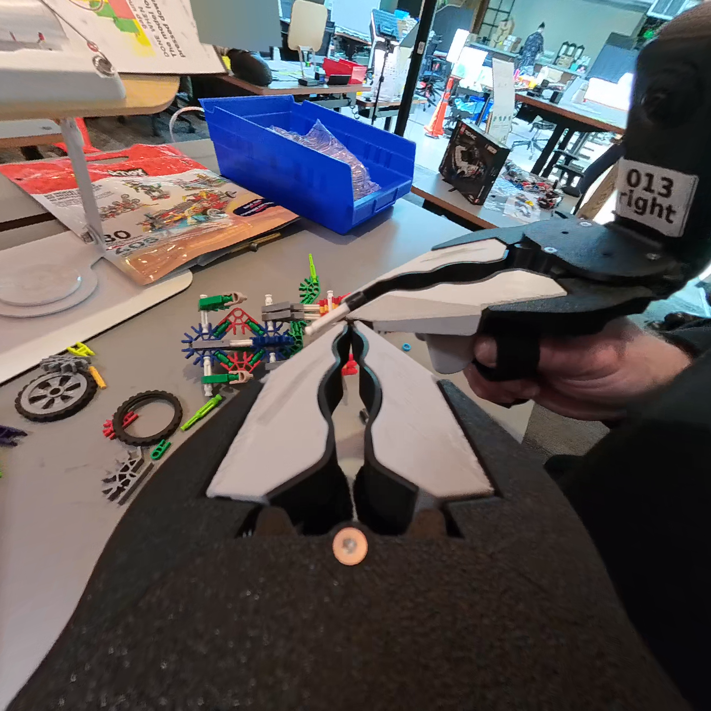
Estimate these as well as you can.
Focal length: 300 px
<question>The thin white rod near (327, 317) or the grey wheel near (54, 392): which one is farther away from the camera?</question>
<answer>grey wheel</answer>
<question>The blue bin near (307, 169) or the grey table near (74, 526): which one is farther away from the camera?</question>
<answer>blue bin</answer>
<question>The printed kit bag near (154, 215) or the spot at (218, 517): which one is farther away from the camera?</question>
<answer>printed kit bag near (154, 215)</answer>
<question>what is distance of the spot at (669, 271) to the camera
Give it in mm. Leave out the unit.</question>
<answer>135</answer>
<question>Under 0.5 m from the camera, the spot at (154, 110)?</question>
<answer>Yes.</answer>
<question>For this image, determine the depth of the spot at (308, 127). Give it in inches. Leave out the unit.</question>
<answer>23.2</answer>
